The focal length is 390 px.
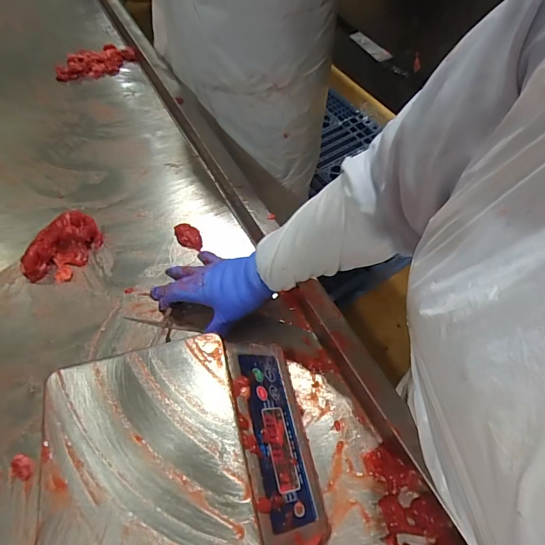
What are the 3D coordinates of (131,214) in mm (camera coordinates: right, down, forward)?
(-246, -102, 692)

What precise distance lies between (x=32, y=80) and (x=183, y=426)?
0.916 m

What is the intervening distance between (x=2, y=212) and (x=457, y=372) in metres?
0.785

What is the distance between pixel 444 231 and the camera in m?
0.266

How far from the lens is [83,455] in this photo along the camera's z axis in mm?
385

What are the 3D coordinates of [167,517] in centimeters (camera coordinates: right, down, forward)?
(-9.3, 21.8, 35.6)

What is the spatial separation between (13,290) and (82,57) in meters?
0.608

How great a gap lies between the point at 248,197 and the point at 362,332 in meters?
0.828

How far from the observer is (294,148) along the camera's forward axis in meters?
0.920

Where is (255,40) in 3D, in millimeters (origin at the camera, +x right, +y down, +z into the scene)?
(-30, -420, 697)

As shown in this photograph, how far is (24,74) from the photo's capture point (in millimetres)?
918

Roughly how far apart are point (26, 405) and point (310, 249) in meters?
0.429

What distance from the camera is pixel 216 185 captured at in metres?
0.728

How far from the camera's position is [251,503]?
14.20 inches

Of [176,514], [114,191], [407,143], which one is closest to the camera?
[407,143]

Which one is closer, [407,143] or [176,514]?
[407,143]

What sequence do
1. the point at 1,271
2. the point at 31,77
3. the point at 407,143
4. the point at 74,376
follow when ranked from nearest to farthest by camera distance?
the point at 407,143, the point at 74,376, the point at 1,271, the point at 31,77

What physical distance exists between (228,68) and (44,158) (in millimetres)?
408

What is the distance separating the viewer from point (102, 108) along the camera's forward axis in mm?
844

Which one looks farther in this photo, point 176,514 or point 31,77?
point 31,77

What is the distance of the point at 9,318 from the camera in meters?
0.601

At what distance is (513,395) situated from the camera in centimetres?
19.5

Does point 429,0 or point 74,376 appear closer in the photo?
point 74,376
